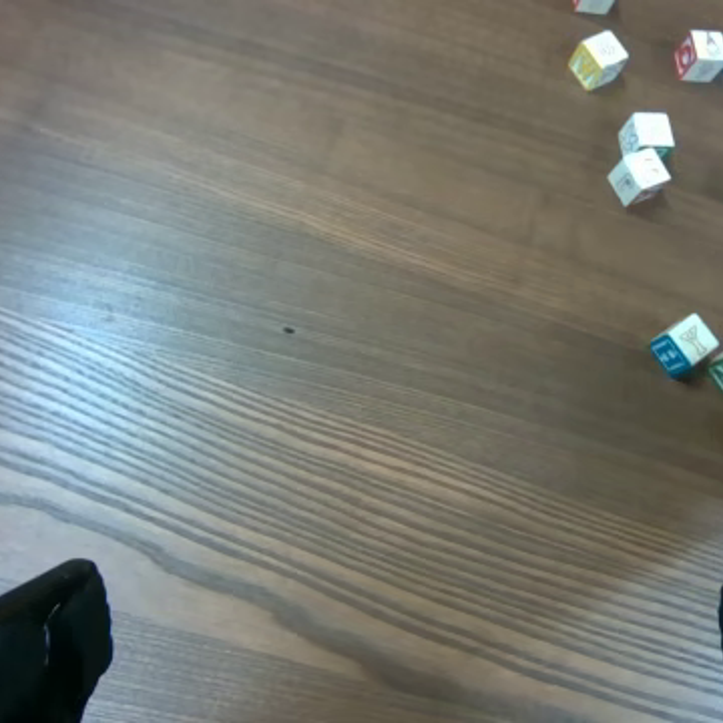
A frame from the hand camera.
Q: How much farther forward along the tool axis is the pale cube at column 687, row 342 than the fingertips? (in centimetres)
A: 35.3 centimetres.
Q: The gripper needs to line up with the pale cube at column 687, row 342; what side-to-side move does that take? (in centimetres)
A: Best guess: 18.5 centimetres right.
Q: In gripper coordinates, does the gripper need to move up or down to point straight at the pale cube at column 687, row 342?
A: The gripper should go down.
